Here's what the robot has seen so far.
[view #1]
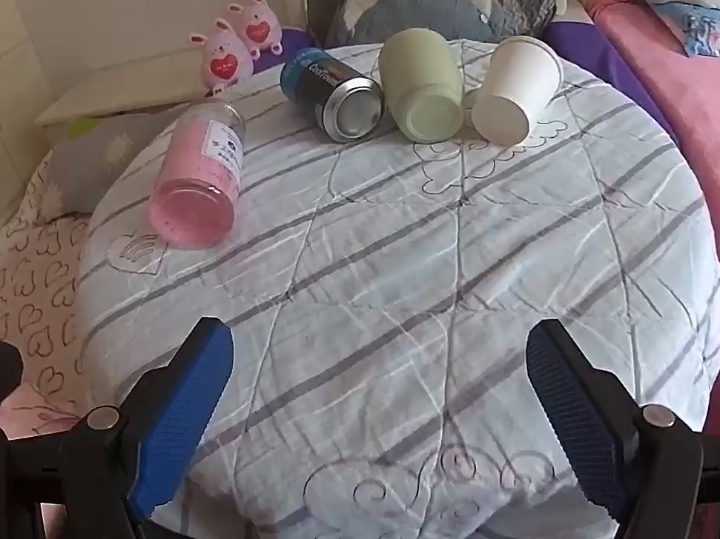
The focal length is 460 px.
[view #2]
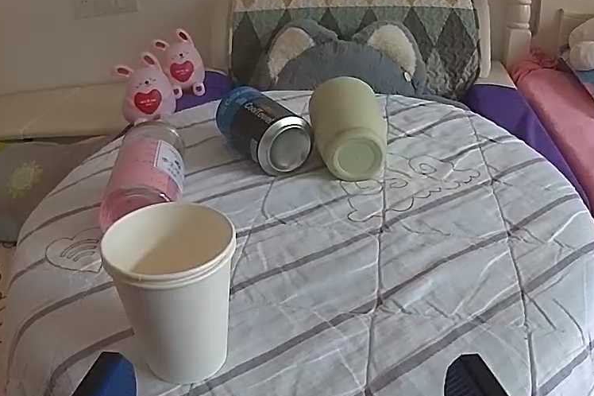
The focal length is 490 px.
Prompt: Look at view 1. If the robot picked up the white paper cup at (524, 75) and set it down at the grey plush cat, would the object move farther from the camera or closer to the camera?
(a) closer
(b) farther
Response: b

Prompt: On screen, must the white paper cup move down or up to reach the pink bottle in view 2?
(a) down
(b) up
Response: b

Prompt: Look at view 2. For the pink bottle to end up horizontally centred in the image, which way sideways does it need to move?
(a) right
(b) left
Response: a

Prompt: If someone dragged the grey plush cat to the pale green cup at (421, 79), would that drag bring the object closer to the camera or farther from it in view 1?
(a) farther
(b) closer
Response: b

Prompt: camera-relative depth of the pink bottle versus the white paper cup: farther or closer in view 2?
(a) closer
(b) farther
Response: b

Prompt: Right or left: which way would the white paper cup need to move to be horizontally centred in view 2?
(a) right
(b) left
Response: a

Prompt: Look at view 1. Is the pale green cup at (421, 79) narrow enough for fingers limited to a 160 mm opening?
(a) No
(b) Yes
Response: b

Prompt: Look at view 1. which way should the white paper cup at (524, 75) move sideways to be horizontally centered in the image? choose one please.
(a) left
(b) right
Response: a

